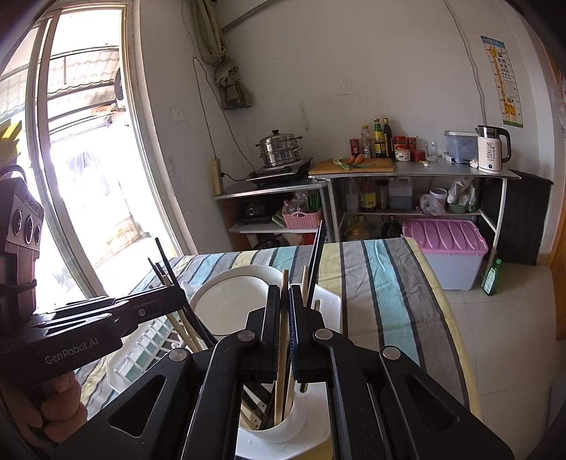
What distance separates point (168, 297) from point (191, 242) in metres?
1.214

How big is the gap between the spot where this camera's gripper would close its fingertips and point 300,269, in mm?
314

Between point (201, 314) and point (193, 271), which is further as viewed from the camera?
point (193, 271)

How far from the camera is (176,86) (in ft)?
3.164

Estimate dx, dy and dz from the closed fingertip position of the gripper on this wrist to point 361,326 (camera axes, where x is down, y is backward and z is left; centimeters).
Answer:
(9.3, -15.3, -11.4)

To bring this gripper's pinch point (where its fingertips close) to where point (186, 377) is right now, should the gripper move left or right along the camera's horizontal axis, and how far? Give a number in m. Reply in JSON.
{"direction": "left", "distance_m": 0.032}

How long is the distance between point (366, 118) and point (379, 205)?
581mm

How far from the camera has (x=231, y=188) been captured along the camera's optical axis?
1.416 m

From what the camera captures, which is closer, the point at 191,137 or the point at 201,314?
the point at 201,314

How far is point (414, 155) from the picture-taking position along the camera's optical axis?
1054 mm

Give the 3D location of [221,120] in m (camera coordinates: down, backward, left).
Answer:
(-0.825, -1.338, 0.422)

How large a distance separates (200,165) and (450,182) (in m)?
1.607

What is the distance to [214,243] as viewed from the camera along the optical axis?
1.390 metres

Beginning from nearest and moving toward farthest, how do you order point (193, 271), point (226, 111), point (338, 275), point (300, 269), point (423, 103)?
1. point (338, 275)
2. point (300, 269)
3. point (193, 271)
4. point (423, 103)
5. point (226, 111)

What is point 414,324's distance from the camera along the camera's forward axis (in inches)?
9.99

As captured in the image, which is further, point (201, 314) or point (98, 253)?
point (98, 253)

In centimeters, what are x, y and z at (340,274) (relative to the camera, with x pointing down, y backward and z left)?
(6.9, -39.8, -11.2)

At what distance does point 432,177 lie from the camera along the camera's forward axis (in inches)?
45.18

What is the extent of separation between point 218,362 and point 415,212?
1.412m

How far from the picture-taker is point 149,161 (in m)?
1.000

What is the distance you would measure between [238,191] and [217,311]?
42.92 inches

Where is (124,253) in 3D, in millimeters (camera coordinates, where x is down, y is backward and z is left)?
(264, -2867, 2552)

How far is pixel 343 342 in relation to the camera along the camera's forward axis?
73 mm

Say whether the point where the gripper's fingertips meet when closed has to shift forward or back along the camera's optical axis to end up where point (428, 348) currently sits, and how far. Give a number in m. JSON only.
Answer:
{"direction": "forward", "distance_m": 0.082}

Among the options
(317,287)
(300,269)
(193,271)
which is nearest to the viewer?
(317,287)

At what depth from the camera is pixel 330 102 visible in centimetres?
121.5

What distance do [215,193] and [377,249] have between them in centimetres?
115.8
